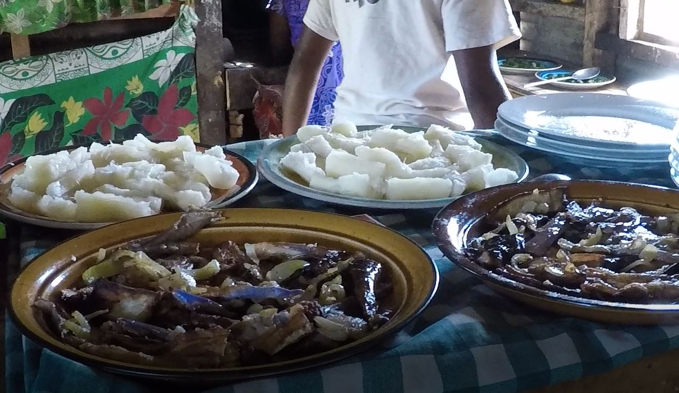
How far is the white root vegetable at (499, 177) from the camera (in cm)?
105.6
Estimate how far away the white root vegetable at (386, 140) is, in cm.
118.5
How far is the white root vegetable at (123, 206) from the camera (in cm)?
92.7
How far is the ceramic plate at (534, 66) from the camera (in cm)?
352.5
